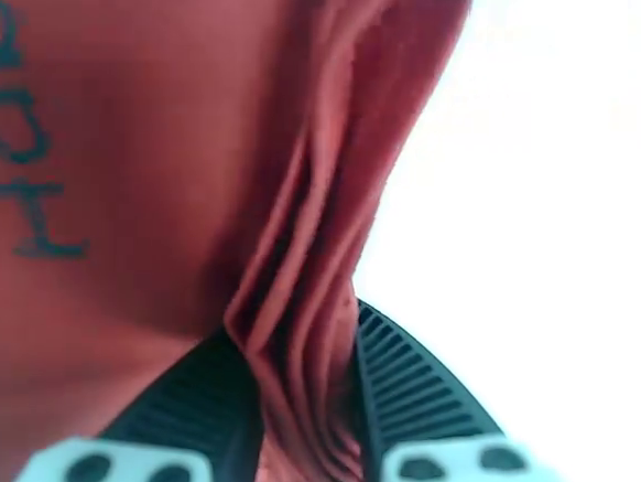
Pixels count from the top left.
[request] how far is it the point at (413, 410) to the point at (337, 353)
(in cm) Format: JSON
[reply] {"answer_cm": 2.7}
[request] how far is it the point at (343, 347) to the point at (404, 471)
(in cm) Format: JSON
[reply] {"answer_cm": 4.0}
[request] how far is it the point at (395, 419) to the point at (501, 479)
(in cm) Format: JSON
[reply] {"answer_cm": 2.1}
[request] which is deeper the point at (501, 479) or the point at (163, 392)
Format: JSON
[reply] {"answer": "point at (163, 392)"}
